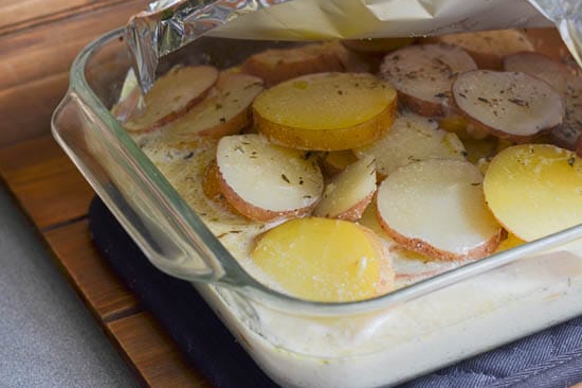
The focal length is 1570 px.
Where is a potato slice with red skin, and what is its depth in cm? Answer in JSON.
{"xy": [546, 190], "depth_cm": 57.9}
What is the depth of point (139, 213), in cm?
55.8
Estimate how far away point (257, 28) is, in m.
0.587
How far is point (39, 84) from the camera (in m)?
0.719
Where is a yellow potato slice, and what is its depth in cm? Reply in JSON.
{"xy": [326, 111], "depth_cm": 61.3}
